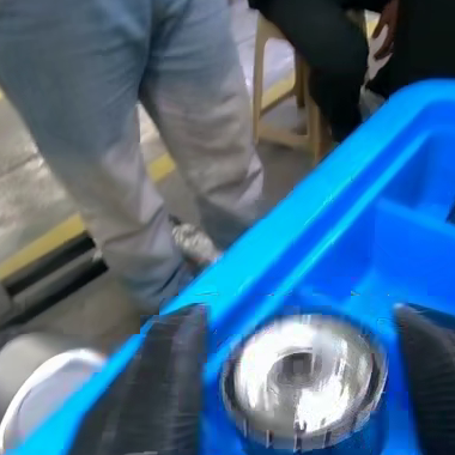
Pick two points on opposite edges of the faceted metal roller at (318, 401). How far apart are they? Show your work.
Physical size ≈ 3.2 cm
Endpoints: (222, 399), (382, 403)
Size in pixels = √((382 − 222)² + (403 − 399)²) = 160 px
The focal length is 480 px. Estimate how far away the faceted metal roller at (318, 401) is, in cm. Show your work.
Distance from the camera = focal length × physical size ÷ size in pixels = 480 × 3.2 ÷ 160 = 9.6 cm
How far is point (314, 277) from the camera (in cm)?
15.1
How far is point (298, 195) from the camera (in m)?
0.153
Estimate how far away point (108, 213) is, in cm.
77.4
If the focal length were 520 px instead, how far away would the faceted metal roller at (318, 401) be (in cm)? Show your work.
Distance from the camera = focal length × physical size ÷ size in pixels = 520 × 3.2 ÷ 160 = 10.4 cm
